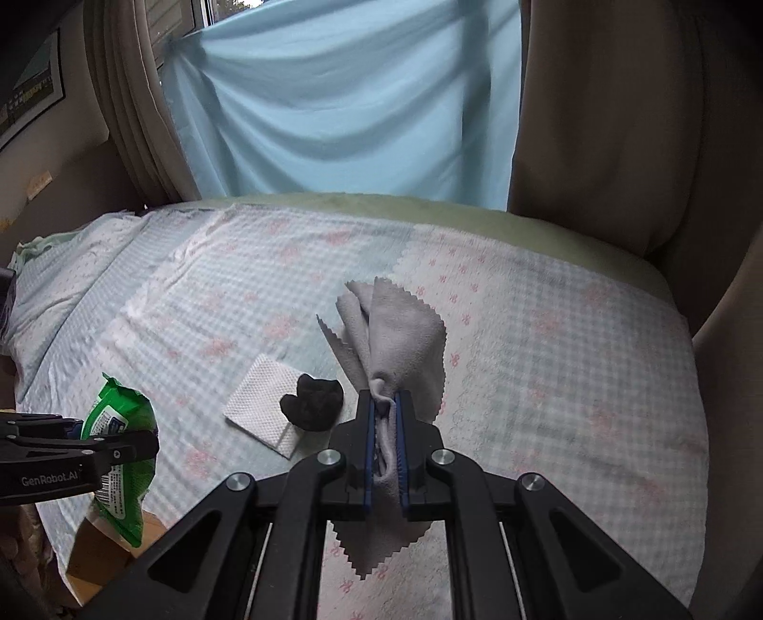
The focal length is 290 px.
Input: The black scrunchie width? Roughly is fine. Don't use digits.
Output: six centimetres
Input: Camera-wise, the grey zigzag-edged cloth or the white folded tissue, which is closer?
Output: the grey zigzag-edged cloth
